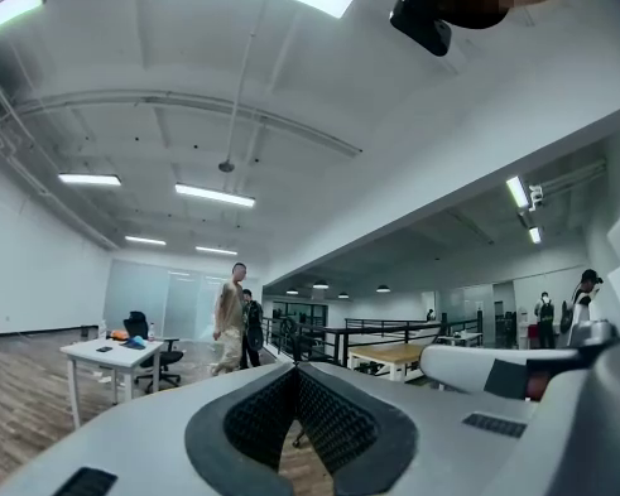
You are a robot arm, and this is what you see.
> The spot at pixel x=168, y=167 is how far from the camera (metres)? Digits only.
3.11
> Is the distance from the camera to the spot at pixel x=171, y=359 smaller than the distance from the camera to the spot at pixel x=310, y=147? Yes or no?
yes
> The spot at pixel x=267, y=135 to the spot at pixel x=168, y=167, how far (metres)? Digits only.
2.16
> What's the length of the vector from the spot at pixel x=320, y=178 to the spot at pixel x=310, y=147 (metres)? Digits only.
0.80
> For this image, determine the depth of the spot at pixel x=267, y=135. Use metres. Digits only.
2.69
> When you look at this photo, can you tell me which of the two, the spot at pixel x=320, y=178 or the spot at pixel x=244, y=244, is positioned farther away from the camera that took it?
spot at pixel x=244, y=244
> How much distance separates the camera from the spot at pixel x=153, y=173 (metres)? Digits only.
3.20
